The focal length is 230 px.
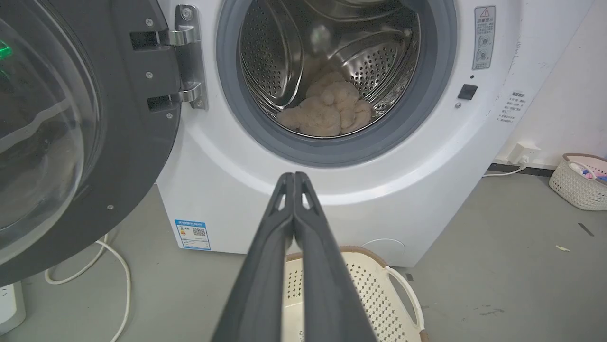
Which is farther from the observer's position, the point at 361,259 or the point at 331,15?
the point at 331,15

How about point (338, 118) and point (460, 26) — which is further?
point (338, 118)

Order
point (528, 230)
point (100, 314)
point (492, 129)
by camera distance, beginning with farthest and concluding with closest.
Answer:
point (528, 230) → point (100, 314) → point (492, 129)

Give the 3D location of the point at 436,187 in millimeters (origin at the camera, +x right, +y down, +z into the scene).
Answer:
(255, 42, 429)

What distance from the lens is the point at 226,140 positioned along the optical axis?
1.337 ft

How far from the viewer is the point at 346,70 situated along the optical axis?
2.287ft

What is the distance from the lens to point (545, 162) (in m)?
1.032

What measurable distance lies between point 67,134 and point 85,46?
9.4 cm

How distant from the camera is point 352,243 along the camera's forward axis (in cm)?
53.9

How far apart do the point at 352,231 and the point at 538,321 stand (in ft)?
1.803

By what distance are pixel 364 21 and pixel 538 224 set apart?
951 mm

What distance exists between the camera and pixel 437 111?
36.5 cm

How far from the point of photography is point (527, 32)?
0.903 ft

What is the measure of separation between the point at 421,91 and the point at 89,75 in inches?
16.88

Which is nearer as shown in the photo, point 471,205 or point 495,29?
point 495,29

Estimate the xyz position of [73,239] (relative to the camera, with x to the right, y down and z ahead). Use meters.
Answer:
(-0.307, 0.101, 0.301)

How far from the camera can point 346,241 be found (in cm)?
53.4

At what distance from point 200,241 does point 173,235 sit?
0.133 metres

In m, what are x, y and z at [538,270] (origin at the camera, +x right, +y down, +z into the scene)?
(0.727, 0.321, 0.656)

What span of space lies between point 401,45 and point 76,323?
3.395 feet

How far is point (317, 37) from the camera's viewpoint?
64.4 centimetres

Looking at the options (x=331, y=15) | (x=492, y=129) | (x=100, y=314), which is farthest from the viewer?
(x=331, y=15)

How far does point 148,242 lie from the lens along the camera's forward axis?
2.006 ft
